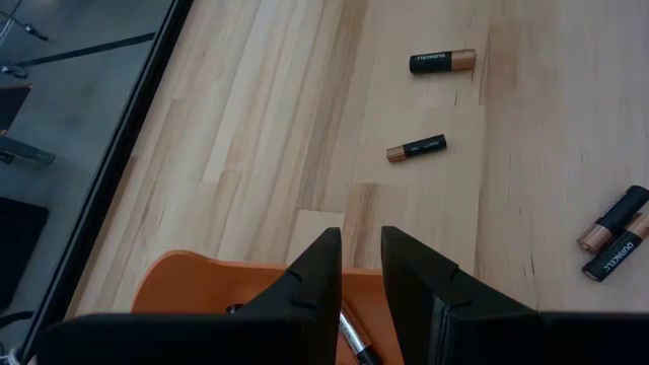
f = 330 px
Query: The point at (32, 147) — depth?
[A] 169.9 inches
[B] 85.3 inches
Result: B
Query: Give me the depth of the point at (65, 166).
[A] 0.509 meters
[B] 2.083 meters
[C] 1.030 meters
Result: B
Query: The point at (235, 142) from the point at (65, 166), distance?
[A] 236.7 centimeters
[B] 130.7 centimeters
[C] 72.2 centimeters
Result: A
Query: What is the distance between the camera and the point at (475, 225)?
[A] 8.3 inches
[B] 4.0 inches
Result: A
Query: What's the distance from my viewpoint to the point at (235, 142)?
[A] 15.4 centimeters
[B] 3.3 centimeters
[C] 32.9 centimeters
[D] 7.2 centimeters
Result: C
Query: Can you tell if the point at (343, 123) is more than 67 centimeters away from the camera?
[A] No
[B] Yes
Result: A
